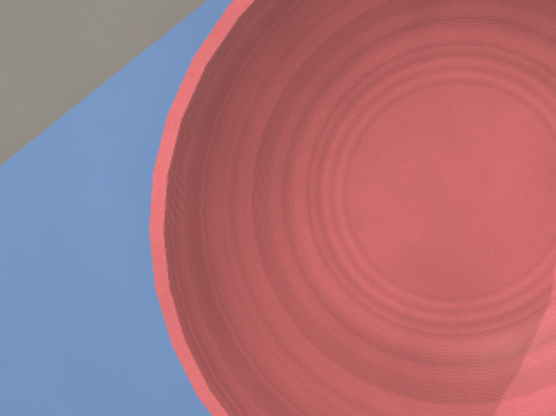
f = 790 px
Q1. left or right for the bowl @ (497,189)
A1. The answer is right.

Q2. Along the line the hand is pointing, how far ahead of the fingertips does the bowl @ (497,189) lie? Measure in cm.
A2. The bowl @ (497,189): 11.1 centimeters.

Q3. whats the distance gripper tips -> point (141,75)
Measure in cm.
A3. It's 13.0 centimeters.

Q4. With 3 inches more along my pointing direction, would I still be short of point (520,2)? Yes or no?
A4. Yes

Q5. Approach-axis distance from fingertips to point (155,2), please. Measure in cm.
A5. Close to 12.3 centimeters.

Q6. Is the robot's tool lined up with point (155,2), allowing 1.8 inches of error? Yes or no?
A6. No

